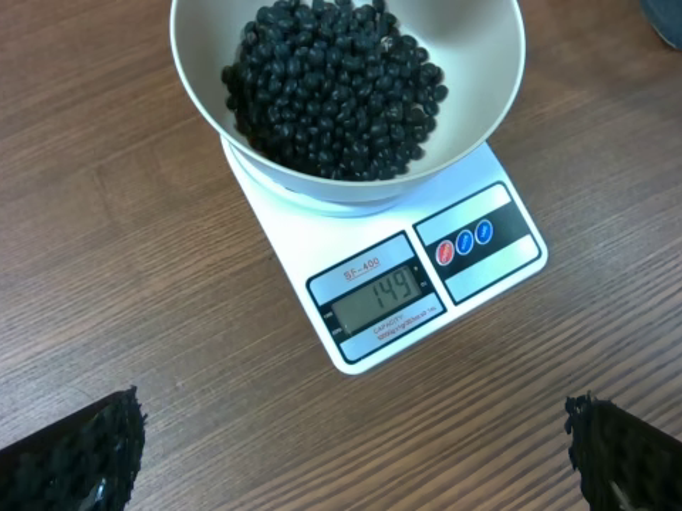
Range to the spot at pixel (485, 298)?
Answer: 27.7 centimetres
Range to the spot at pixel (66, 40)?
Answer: 32.5 centimetres
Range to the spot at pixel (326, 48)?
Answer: 25.5 centimetres
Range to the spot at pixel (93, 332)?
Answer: 27.8 centimetres
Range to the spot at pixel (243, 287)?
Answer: 28.8 centimetres
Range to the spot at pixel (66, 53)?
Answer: 32.3 centimetres
